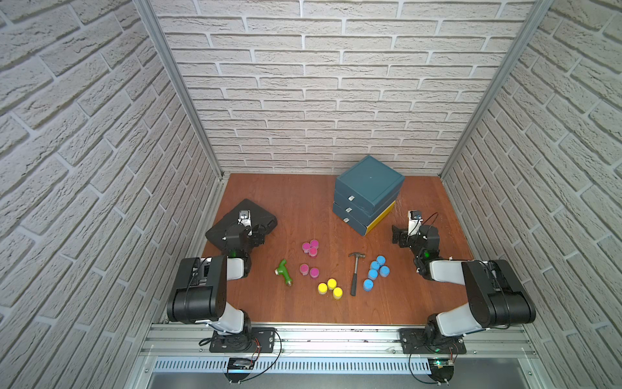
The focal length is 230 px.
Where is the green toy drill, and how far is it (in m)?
(282, 270), 0.888 m
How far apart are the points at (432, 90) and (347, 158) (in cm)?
46.6
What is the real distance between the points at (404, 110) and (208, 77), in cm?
79.3
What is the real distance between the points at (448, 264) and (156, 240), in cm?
90.5
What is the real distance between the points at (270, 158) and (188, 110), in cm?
40.1
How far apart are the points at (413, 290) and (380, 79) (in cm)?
80.0
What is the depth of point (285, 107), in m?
0.987
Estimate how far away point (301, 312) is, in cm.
81.2
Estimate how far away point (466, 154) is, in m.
1.095
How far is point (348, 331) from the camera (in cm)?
79.0
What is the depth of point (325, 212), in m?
1.087
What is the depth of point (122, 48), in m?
0.639
